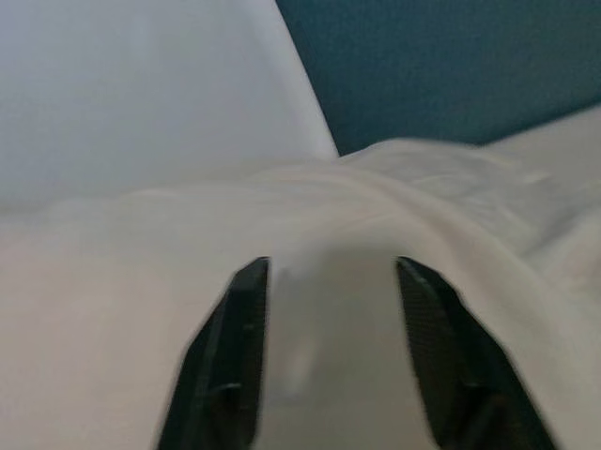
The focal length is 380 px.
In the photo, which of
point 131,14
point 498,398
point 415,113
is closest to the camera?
point 498,398

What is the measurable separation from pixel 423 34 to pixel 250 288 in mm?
307

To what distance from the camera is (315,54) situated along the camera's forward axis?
30.5 cm

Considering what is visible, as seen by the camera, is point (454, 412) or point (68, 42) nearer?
point (454, 412)

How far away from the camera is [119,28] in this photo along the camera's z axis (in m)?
0.255

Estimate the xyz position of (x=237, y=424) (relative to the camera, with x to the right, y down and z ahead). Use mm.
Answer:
(-12, 40, 74)

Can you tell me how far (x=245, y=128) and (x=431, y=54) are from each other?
7.02 inches

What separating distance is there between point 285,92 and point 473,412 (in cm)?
25.1

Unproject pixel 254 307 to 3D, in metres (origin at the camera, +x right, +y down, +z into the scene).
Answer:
(-0.010, 0.019, 0.084)

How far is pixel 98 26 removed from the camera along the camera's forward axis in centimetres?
25.3

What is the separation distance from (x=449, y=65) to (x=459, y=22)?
35mm

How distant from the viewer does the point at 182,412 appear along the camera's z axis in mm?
65

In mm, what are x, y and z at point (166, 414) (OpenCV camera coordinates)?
(-23, 34, 66)

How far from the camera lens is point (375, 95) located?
34.1 cm

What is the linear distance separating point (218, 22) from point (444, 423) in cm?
26.4

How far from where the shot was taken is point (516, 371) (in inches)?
2.83

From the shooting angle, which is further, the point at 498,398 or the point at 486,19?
the point at 486,19

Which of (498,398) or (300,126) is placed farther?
(300,126)

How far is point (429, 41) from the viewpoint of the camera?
1.057 feet

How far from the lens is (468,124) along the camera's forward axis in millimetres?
388

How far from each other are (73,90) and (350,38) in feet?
0.694

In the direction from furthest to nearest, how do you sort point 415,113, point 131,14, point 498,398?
point 415,113, point 131,14, point 498,398

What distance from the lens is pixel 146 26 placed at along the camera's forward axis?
25.5 cm
